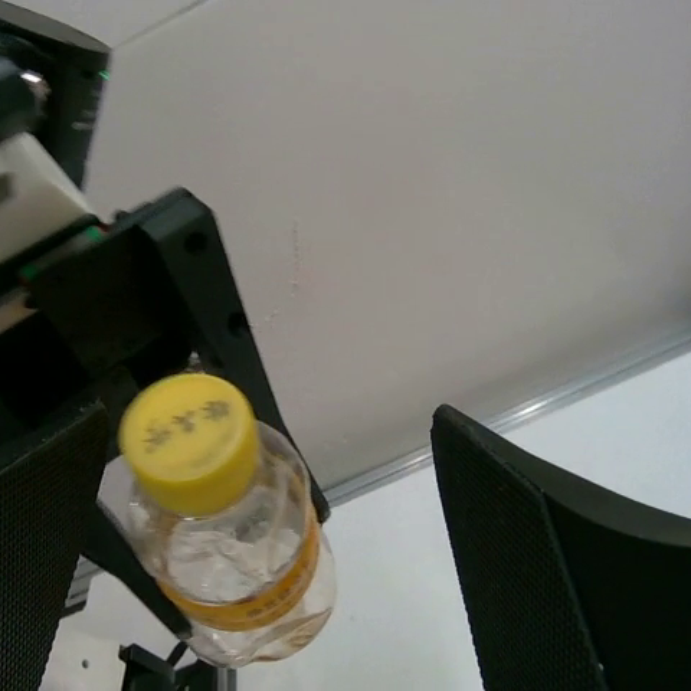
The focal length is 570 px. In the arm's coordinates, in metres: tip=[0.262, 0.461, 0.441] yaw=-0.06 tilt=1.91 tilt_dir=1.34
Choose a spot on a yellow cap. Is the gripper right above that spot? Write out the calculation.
Yellow cap: pixel (189, 431)
Spot straight below the gripper: (293, 455)
Error right in the image: about -0.014 m
Error up in the image: about -0.014 m (measured in the arm's xy plane; from this camera angle, the point appears above the landing spot)
Image right, in the arm's axes = (cos(yaw), sin(yaw)) = (cos(-0.06), sin(-0.06)) = (0.998, -0.060)
Image up, in the arm's axes = (-sin(yaw), cos(yaw)) = (0.060, 0.998)
Move = error right * image right + error up * image up = -0.014 * (0.998, -0.060) + (-0.014) * (0.060, 0.998) = (-0.015, -0.013) m
Target = tip + move = (0.262, 0.461) + (-0.015, -0.013) = (0.247, 0.448) m
Length of the move = sqrt((-0.015)^2 + (-0.013)^2) = 0.01985 m
Lined up (within 0.02 m)? 0.01985 < 0.02, so yes
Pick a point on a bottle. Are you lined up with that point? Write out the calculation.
Bottle: pixel (225, 531)
Spot straight below the gripper: (293, 455)
Error right in the image: about -0.020 m
Error up in the image: about -0.018 m
Image right, in the arm's axes = (cos(yaw), sin(yaw)) = (cos(-0.06), sin(-0.06)) = (0.998, -0.060)
Image up, in the arm's axes = (-sin(yaw), cos(yaw)) = (0.060, 0.998)
Move = error right * image right + error up * image up = -0.020 * (0.998, -0.060) + (-0.018) * (0.060, 0.998) = (-0.021, -0.017) m
Target = tip + move = (0.262, 0.461) + (-0.021, -0.017) = (0.241, 0.444) m
Length of the move = sqrt((-0.021)^2 + (-0.017)^2) = 0.027 m
Lined up (within 0.02 m)? 0.027 >= 0.02, so no
